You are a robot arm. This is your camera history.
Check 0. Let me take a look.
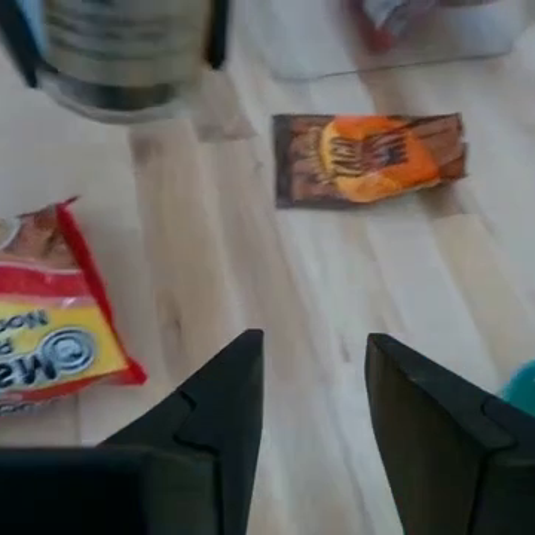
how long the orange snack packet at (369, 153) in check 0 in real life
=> 118 mm.
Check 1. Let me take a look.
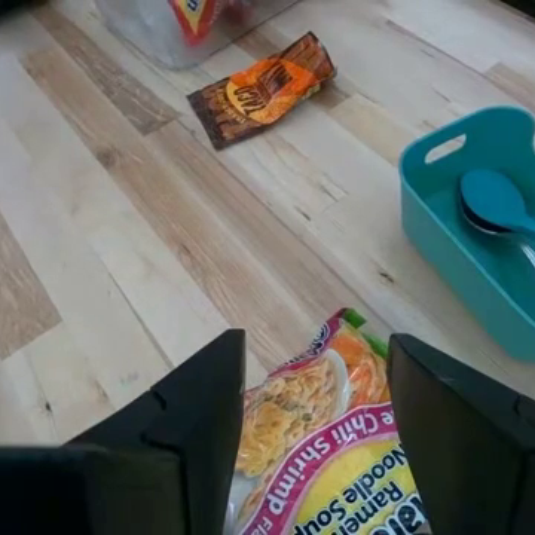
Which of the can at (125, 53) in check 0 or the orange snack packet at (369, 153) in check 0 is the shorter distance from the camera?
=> The can.
